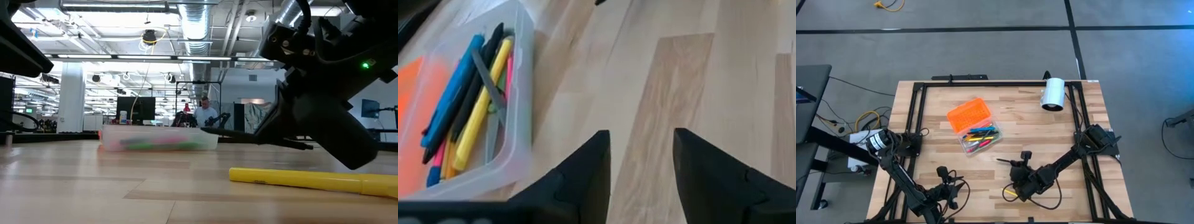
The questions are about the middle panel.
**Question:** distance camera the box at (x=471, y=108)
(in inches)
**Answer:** 11.7

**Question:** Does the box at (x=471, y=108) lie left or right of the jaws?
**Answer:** left

